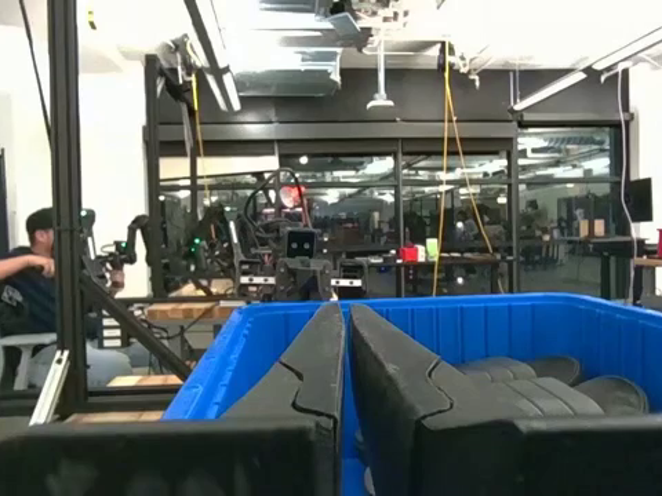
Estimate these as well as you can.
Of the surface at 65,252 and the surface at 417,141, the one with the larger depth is the surface at 417,141.
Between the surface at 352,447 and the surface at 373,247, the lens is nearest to the surface at 352,447.
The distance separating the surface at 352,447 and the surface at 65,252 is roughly 2 ft.
